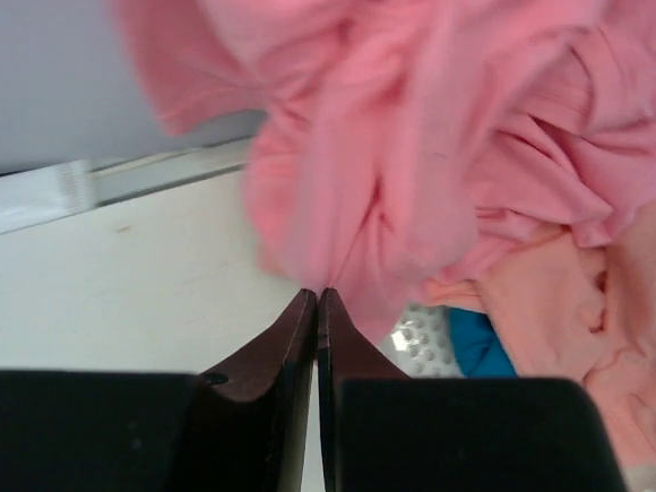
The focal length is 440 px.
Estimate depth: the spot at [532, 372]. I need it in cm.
25.7 centimeters

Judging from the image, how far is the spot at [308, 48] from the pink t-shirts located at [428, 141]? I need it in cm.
7.5 centimeters

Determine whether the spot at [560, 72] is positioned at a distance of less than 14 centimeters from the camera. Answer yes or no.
no

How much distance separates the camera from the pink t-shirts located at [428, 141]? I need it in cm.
17.4 centimeters

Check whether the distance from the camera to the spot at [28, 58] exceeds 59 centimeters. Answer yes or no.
no

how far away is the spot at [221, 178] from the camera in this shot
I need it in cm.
34.5 centimeters

